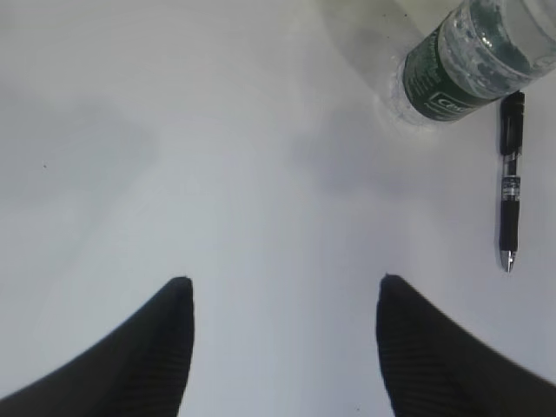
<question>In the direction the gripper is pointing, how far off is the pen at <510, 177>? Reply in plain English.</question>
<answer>Around 21.3 cm forward.</answer>
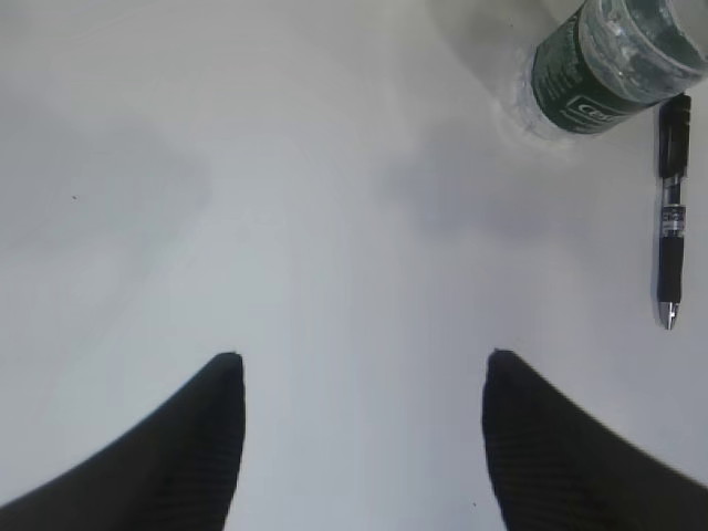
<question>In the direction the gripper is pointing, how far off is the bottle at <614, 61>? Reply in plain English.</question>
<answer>Around 14.5 cm forward.</answer>
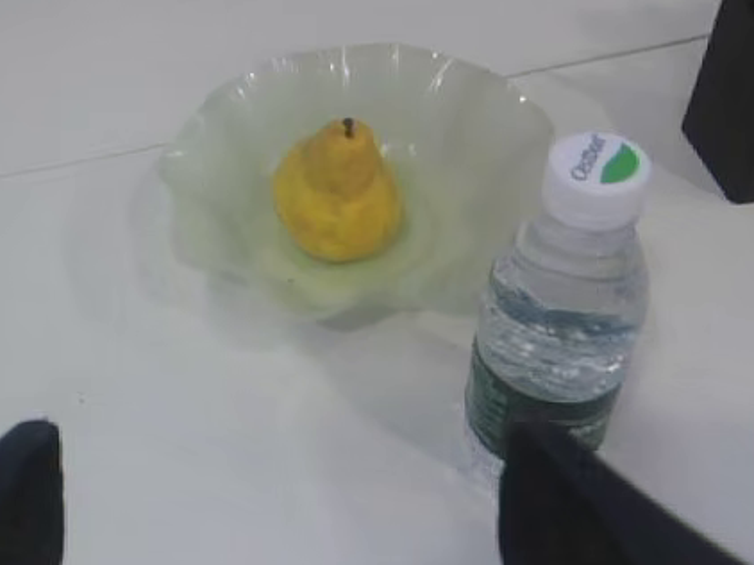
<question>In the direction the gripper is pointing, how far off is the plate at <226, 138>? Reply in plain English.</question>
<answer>Around 41.5 cm forward.</answer>
